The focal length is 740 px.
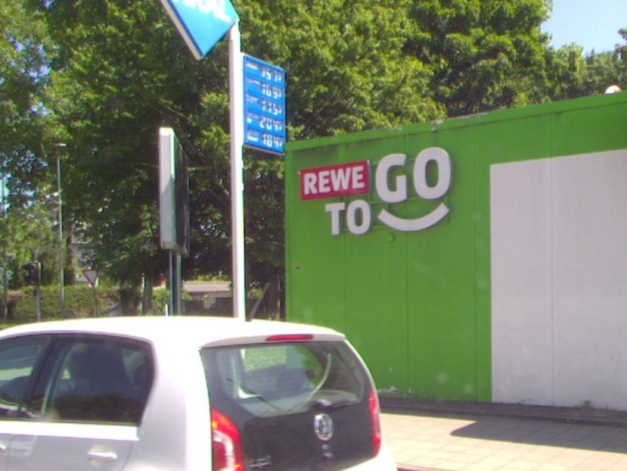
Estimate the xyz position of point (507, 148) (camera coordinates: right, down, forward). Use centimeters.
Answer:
(255, -111, 964)

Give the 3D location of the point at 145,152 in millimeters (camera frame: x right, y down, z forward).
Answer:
(-5331, -2527, 25519)

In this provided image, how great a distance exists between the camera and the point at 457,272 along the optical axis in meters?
10.0

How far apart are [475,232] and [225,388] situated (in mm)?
7091

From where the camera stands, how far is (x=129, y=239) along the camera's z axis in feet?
81.3

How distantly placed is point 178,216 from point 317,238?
8.26m

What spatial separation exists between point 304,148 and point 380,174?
5.28 ft

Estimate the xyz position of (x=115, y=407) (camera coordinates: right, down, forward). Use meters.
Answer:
(-1.02, 0.87, 4.01)

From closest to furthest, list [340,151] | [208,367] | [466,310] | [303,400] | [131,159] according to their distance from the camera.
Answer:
[208,367]
[303,400]
[466,310]
[340,151]
[131,159]

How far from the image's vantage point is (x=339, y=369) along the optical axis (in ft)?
13.9

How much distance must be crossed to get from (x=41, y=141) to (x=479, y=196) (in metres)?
36.4

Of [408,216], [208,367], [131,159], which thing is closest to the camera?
[208,367]

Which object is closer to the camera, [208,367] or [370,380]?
[208,367]

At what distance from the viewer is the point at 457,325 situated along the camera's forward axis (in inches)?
394

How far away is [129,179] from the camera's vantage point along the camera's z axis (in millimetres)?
25055

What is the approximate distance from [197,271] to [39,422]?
25347mm

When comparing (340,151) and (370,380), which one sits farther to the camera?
(340,151)

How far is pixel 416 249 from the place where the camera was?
1050 cm

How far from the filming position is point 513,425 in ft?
27.5

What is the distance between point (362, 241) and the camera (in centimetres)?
1111

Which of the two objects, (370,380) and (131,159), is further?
(131,159)

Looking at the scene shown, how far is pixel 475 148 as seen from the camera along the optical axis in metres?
9.97

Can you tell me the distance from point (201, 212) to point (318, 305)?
16.1 meters
